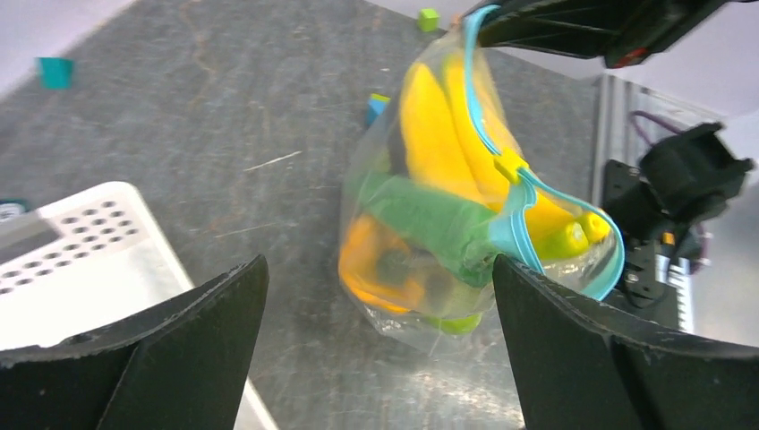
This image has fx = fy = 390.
Estimate the left/right move needed to align the gripper with the white basket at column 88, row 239. A rough figure will do.
Answer: Left by 261 millimetres.
